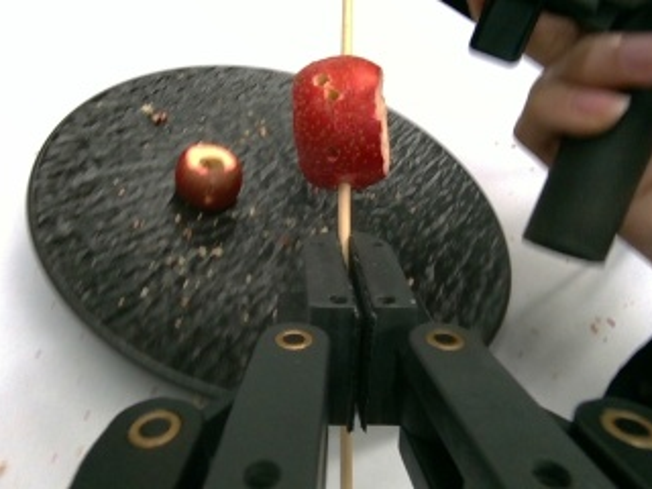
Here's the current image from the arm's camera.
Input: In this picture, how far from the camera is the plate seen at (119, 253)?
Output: 15.7 cm
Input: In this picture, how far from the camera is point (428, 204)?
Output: 23.2 cm
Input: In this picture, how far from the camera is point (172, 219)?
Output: 18.1 cm
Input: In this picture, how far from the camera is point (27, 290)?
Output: 15.4 cm
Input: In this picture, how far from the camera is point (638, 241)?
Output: 14.1 cm
